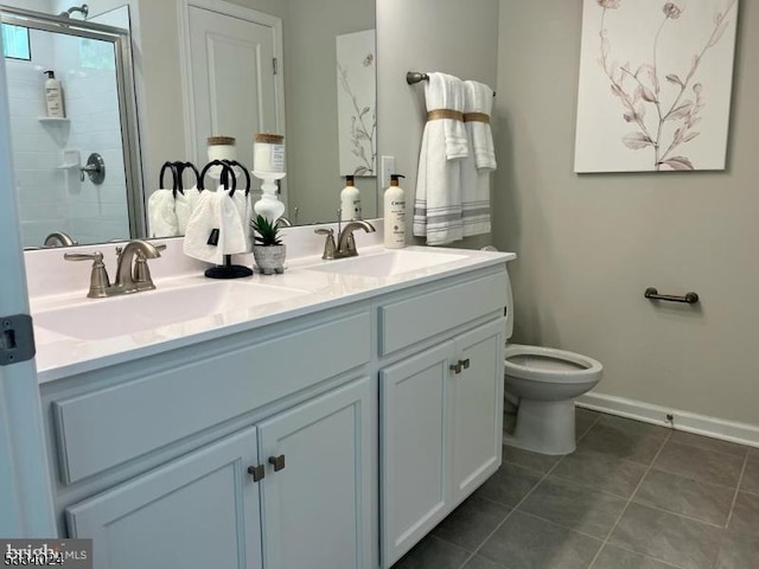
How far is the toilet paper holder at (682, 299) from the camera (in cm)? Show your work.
Edge pixels: (644, 293), (699, 299)
True size ≈ 25.0 cm
Size in the image = √((699 - 644)² + (299 - 293)²) = 55 px
Focal length ≈ 570 px
Depth = focal length · true size / size in the image = 570 · 25.0 / 55 = 259.1 cm
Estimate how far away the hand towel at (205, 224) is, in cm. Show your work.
Edge pixels: (219, 189), (219, 265)
True size ≈ 20.2 cm
Size in the image = 265 - 189 = 76 px
Depth = focal length · true size / size in the image = 570 · 20.2 / 76 = 151.5 cm
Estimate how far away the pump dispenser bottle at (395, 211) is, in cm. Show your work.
Edge pixels: (394, 173), (394, 248)
True size ≈ 28.8 cm
Size in the image = 248 - 173 = 75 px
Depth = focal length · true size / size in the image = 570 · 28.8 / 75 = 218.9 cm
